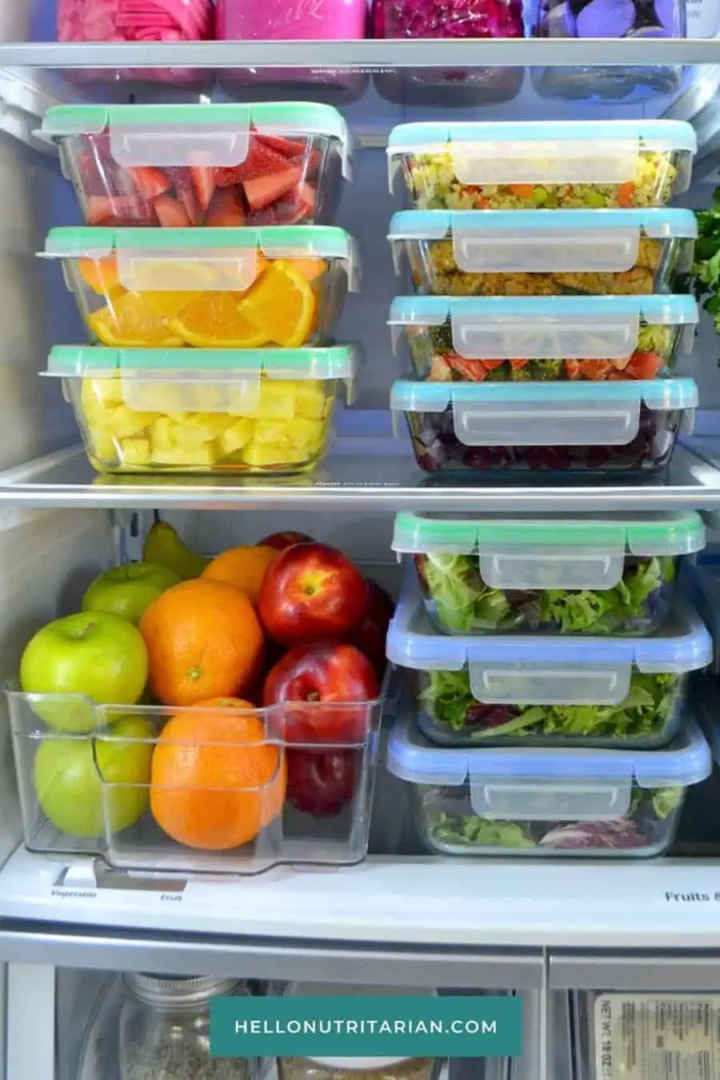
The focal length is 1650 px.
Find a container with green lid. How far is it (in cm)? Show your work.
Location: (549, 570)
Edge pixels: (399, 554), (704, 546)
Span in the image = sqrt((704 - 399)^2 + (554 - 546)^2) = 305 px
True span: about 19.0 cm
Distance from the camera = focal length * true span / span in the image = 1650 * 19.0 / 305 = 102.8 cm
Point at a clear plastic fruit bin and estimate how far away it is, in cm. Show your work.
Location: (200, 814)
Edge pixels: (18, 774), (368, 794)
Span in the image = sqrt((368 - 18)^2 + (794 - 774)^2) = 351 px
True span: about 21.9 cm
Distance from the camera = focal length * true span / span in the image = 1650 * 21.9 / 351 = 102.9 cm
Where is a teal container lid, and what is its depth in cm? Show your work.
Location: (552, 531)
Edge pixels: (394, 534), (703, 531)
Span in the image = sqrt((703 - 394)^2 + (534 - 531)^2) = 309 px
True span: about 19.1 cm
Distance from the camera = focal length * true span / span in the image = 1650 * 19.1 / 309 = 102.0 cm
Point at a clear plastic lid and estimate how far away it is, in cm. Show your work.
Location: (544, 657)
Edge pixels: (386, 650), (706, 663)
Span in the image = sqrt((706 - 386)^2 + (663 - 650)^2) = 320 px
True span: about 20.0 cm
Distance from the camera = focal length * true span / span in the image = 1650 * 20.0 / 320 = 103.1 cm
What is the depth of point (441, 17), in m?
1.052
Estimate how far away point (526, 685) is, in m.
1.030
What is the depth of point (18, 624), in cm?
108.6
